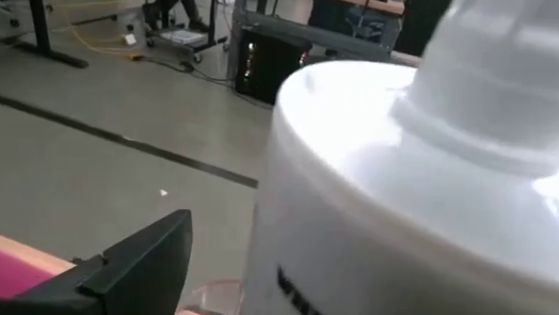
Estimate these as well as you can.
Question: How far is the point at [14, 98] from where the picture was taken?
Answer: 2.08 meters

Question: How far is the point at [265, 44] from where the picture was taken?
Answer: 2.56 meters

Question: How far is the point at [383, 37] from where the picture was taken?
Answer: 2.76 meters

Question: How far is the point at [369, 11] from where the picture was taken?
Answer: 2.75 meters

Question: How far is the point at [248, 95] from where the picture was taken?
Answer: 2.80 meters

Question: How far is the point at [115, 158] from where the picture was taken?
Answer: 1.80 meters

